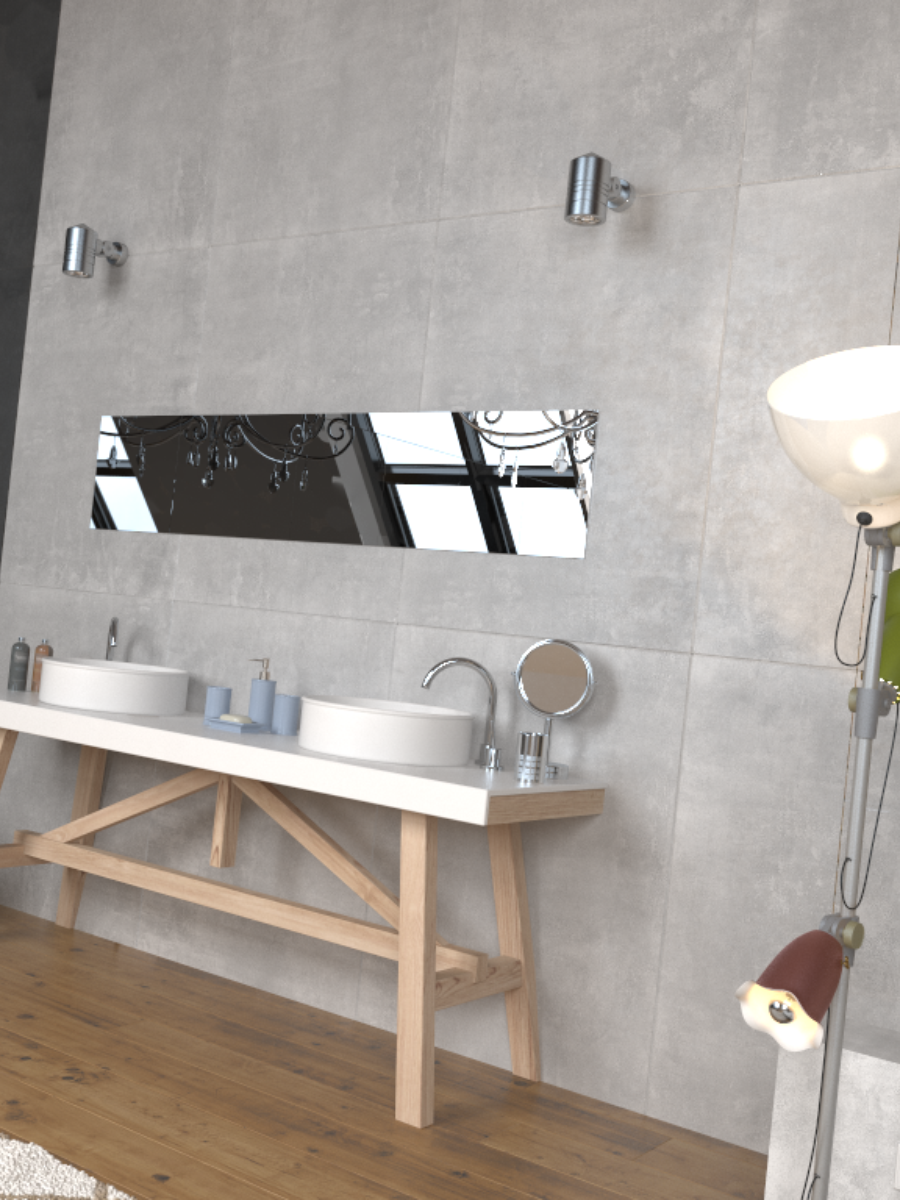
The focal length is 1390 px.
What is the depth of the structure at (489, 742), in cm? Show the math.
Opposite edges: (427, 672), (500, 768)
Physical size ≈ 30.7 cm
Size in pixels = sqrt((500 - 427)^2 + (768 - 672)^2) = 121 px
Depth = focal length * physical size / size in pixels = 1390 * 30.7 / 121 = 352.7 cm
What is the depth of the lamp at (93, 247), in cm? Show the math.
Opposite edges: (64, 251), (127, 251)
Physical size ≈ 21.1 cm
Size in pixels = 127 - 64 = 63 px
Depth = focal length * physical size / size in pixels = 1390 * 21.1 / 63 = 465.5 cm
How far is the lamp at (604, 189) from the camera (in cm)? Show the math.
Opposite edges: (591, 153), (591, 225)
Physical size ≈ 17.8 cm
Size in pixels = 225 - 153 = 72 px
Depth = focal length * physical size / size in pixels = 1390 * 17.8 / 72 = 343.6 cm
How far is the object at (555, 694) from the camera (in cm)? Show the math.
Opposite edges: (526, 651), (557, 767)
Physical size ≈ 29.6 cm
Size in pixels = sqrt((557 - 526)^2 + (767 - 651)^2) = 120 px
Depth = focal length * physical size / size in pixels = 1390 * 29.6 / 120 = 342.9 cm
